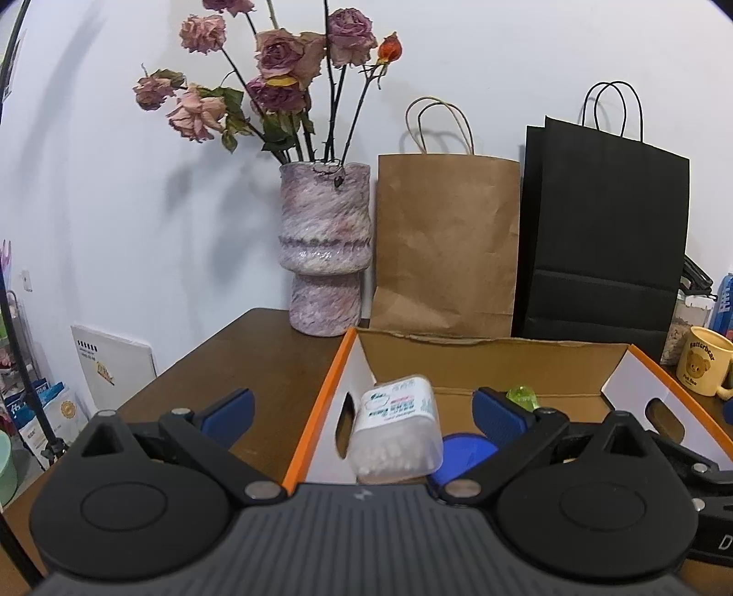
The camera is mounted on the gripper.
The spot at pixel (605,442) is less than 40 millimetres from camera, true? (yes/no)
no
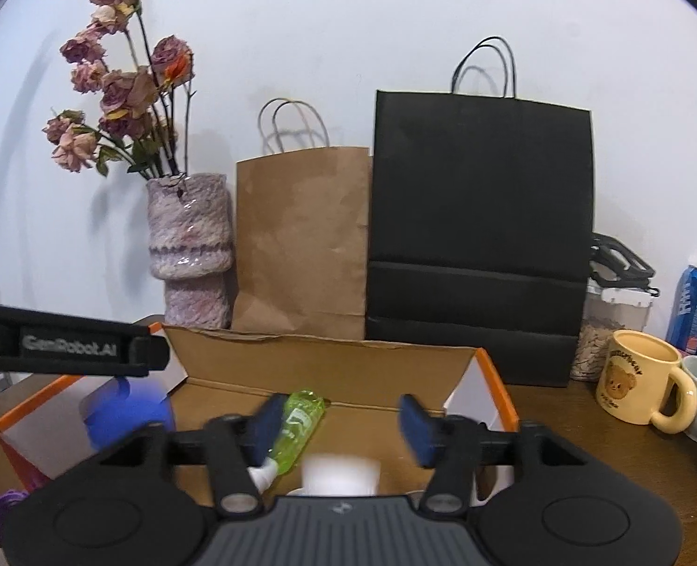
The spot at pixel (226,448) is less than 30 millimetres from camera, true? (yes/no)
no
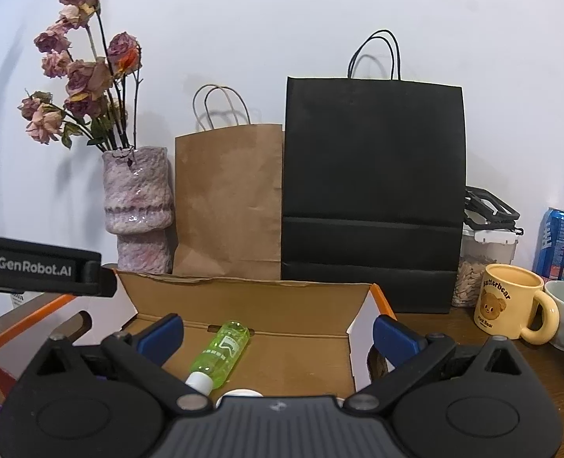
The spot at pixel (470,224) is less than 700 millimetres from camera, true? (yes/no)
yes
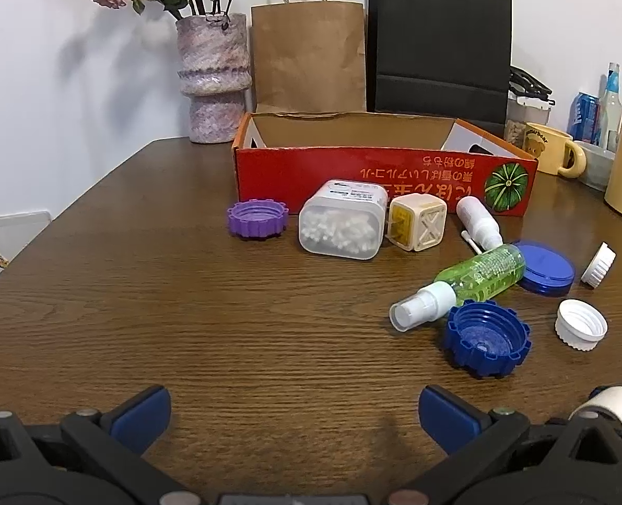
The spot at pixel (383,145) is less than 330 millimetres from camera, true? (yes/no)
no
